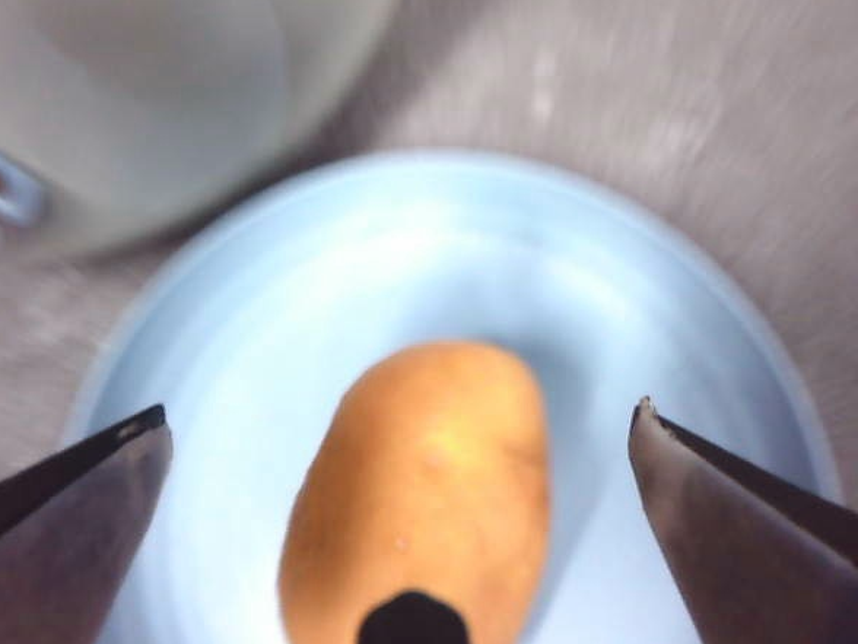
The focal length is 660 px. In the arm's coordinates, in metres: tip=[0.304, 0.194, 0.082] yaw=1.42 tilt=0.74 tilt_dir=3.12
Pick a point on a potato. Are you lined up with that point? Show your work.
Potato: pixel (428, 495)
Spot straight below the gripper: (407, 431)
Gap right in the picture ≈ 0.004 m
Gap up in the picture ≈ -0.014 m
Picture right, in the arm's axes = (cos(yaw), sin(yaw)) = (cos(1.42), sin(1.42)) = (0.150, 0.989)
Picture up, in the arm's axes = (-sin(yaw), cos(yaw)) = (-0.989, 0.150)
Move = gap right * picture right + gap up * picture up = 0.004 * (0.150, 0.989) + (-0.014) * (-0.989, 0.150) = (0.014, 0.002) m
Goal = tip + move = (0.304, 0.194) + (0.014, 0.002) = (0.318, 0.196) m
Distance to move = sqrt(0.014^2 + 0.002^2) = 0.014 m
Lined up (within 0.02 m)? 0.014 < 0.02, so yes
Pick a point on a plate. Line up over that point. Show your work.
Plate: pixel (218, 371)
Spot straight below the gripper: (407, 431)
Gap right in the picture ≈ -0.065 m
Gap up in the picture ≈ 0.028 m
Picture right, in the arm's axes = (cos(yaw), sin(yaw)) = (cos(1.42), sin(1.42)) = (0.150, 0.989)
Picture up, in the arm's axes = (-sin(yaw), cos(yaw)) = (-0.989, 0.150)
Move = gap right * picture right + gap up * picture up = -0.065 * (0.150, 0.989) + 0.028 * (-0.989, 0.150) = (-0.037, -0.060) m
Goal = tip + move = (0.304, 0.194) + (-0.037, -0.060) = (0.267, 0.134) m
Distance to move = sqrt((-0.037)^2 + (-0.060)^2) = 0.070 m
Lined up before moving (within 0.02 m)? 0.070 >= 0.02, so no
